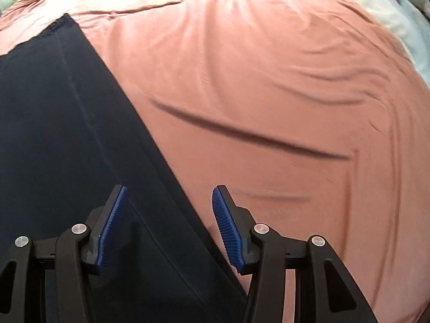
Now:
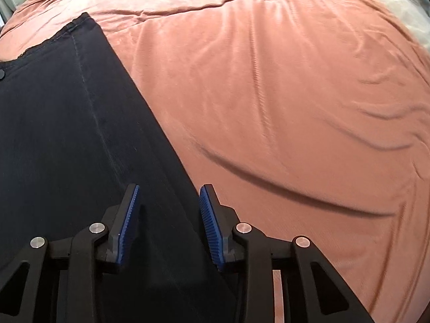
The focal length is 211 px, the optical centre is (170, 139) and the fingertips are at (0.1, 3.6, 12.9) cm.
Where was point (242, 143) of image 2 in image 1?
[184, 95]
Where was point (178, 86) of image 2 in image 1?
[137, 63]
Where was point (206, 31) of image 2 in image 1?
[165, 23]
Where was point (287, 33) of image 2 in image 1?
[235, 19]
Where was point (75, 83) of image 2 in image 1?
[59, 69]
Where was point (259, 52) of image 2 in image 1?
[207, 35]
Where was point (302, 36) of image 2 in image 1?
[247, 21]
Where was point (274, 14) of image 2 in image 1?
[225, 6]
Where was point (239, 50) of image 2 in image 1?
[190, 34]
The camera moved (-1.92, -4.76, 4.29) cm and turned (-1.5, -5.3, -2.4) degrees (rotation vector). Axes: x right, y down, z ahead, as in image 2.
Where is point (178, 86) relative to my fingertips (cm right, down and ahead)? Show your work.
Match in image 1: (137, 63)
Lens distortion: too large to triangulate
Depth by eye ≈ 19.6 cm
Right of the camera = (x - centre x) × depth / focal length = (178 - 170) × 19.6 / 211 = 0.7 cm
Down from the camera = (y - centre y) × depth / focal length = (86 - 139) × 19.6 / 211 = -4.9 cm
From the fingertips = (right, down, depth) - fingertips = (0.7, -4.9, 19.6) - (0.1, 3.6, 12.9) = (0.6, -8.5, 6.7) cm
Between the fingers? no
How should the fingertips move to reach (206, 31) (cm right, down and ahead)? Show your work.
Match in image 1: (165, 23)
Lens distortion: too large to triangulate
Depth by eye ≈ 21.2 cm
Right of the camera ≈ 4.1 cm
Down from the camera ≈ -12.1 cm
From the fingertips = (right, down, depth) - fingertips = (4.1, -12.1, 21.2) - (0.1, 3.6, 12.9) = (4.0, -15.7, 8.3) cm
Between the fingers? no
